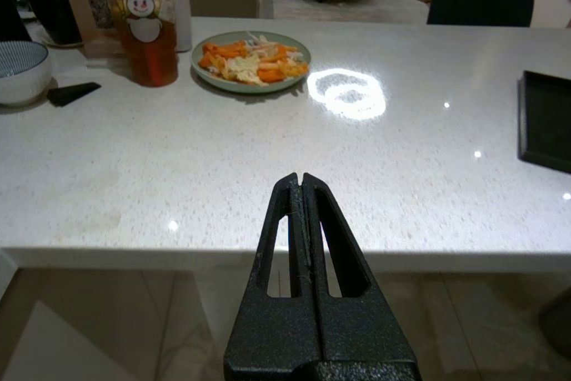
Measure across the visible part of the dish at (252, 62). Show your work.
Real span ≈ 19.7 cm
Opposite edges: (192, 62), (309, 62)
Apparent span = 309 - 192 = 117 px
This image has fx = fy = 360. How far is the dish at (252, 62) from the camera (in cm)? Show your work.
Distance from the camera = focal length · real span / apparent span = 360 · 19.7 / 117 = 60.6 cm
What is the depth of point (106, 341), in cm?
66.0
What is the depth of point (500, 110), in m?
0.55
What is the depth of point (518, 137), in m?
0.50
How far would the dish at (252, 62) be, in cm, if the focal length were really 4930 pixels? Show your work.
Distance from the camera = focal length · real span / apparent span = 4930 · 19.7 / 117 = 830.1 cm
